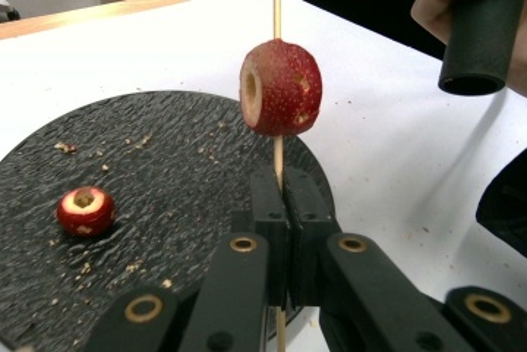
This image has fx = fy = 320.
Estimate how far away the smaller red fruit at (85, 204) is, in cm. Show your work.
Physical size ~ 2.8 cm
Endpoints: (85, 187), (85, 235)
Apparent size = 235 - 187 = 48 px
Distance from the camera = focal length * physical size / apparent size = 320 * 2.8 / 48 = 18.7 cm
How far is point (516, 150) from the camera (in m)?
0.293
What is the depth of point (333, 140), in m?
0.279
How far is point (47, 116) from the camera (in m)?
0.263
